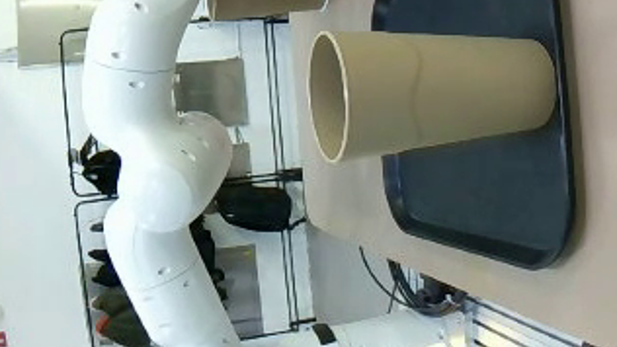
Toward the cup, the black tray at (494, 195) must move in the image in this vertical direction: up.
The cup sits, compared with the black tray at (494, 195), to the left in the photo.
